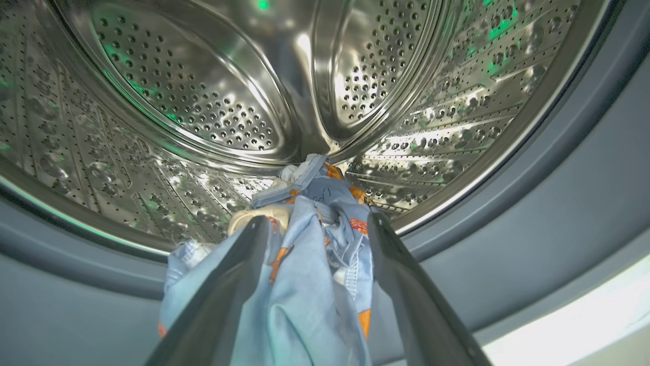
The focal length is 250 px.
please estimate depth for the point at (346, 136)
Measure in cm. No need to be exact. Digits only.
44
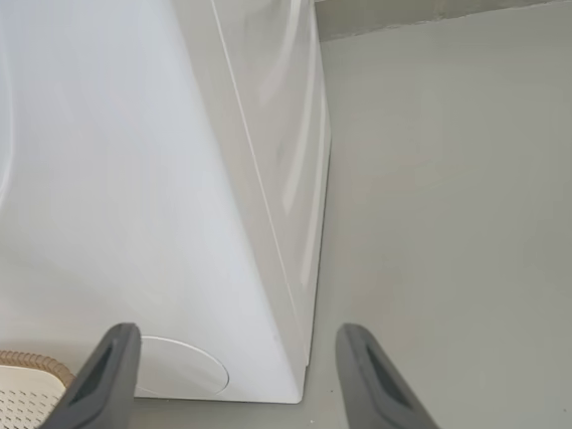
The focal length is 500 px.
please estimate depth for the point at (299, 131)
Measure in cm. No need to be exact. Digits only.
45
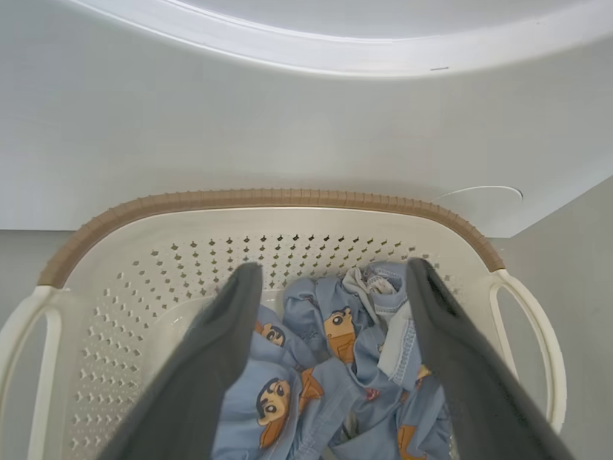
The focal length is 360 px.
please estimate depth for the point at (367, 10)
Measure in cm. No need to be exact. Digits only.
16
